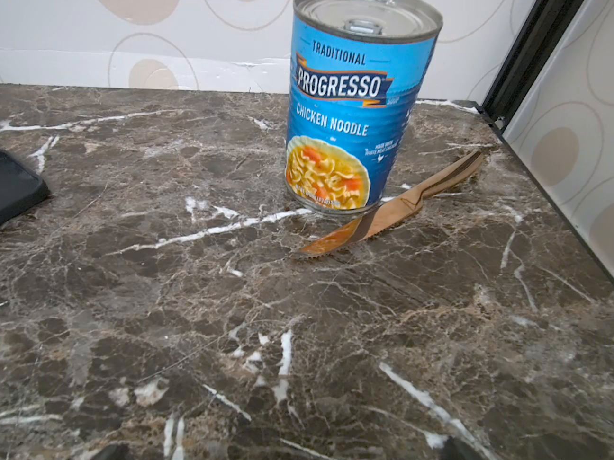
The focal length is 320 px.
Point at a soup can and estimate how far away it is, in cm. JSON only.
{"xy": [361, 39], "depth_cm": 15.6}
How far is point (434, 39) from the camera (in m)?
0.17
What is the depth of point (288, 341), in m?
0.18
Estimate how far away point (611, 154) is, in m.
0.29
